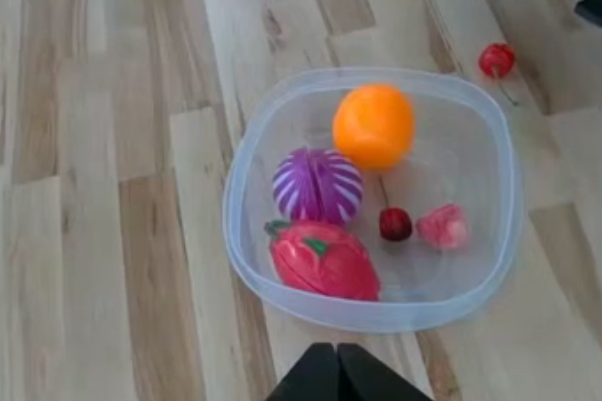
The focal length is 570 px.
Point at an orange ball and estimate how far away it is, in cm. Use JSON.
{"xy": [375, 122], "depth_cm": 36.1}
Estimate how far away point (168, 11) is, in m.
0.482
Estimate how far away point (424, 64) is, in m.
0.429
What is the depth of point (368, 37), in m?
0.446
